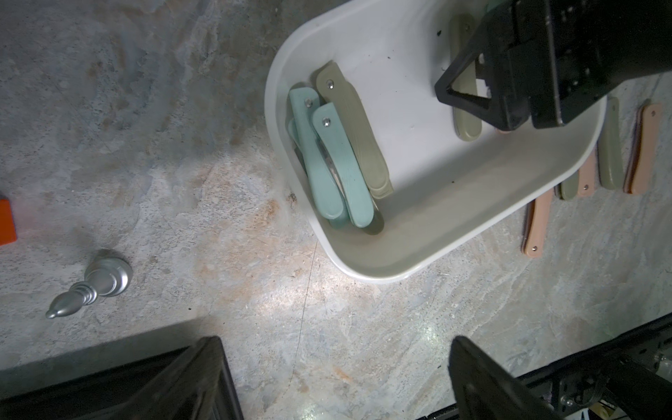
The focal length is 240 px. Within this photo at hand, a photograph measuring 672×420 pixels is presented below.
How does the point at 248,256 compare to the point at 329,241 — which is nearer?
the point at 329,241

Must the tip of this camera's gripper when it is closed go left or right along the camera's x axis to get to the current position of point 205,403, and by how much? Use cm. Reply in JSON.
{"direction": "left", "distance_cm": 4.6}

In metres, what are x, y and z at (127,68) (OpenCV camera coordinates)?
(-0.144, -0.097, 0.166)

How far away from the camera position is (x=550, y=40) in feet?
0.399

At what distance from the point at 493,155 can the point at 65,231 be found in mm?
374

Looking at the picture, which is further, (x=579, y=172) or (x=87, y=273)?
(x=579, y=172)

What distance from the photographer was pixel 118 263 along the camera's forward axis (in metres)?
0.180

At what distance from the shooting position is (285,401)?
24.4cm

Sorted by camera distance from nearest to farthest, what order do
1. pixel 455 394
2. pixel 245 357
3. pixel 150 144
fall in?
1. pixel 455 394
2. pixel 150 144
3. pixel 245 357

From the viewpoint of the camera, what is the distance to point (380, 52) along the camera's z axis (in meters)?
0.198

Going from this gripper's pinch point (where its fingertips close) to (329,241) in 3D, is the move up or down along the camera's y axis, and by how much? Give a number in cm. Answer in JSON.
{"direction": "up", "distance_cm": 3.4}

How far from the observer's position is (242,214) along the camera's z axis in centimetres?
20.1

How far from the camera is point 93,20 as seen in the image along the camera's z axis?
0.158m

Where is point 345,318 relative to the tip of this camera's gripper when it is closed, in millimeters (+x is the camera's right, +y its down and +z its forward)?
(14, 50, 147)

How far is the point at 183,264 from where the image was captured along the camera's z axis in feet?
0.650

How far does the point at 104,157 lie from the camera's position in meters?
0.173

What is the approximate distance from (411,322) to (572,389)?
0.280 meters

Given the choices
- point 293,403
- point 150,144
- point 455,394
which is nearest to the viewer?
point 455,394

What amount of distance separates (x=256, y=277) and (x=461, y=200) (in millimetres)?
198

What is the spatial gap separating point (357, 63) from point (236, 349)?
262 mm

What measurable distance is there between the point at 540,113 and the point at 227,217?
228 mm

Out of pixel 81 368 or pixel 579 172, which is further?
pixel 579 172

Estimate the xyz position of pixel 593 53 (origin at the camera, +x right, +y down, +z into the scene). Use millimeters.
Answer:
(137, -79, 123)

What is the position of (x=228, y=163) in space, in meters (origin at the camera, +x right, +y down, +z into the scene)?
(-0.084, -0.038, 0.192)

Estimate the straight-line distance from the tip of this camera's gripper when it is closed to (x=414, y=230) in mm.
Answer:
139

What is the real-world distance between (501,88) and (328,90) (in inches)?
4.45

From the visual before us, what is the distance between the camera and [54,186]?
0.169 m
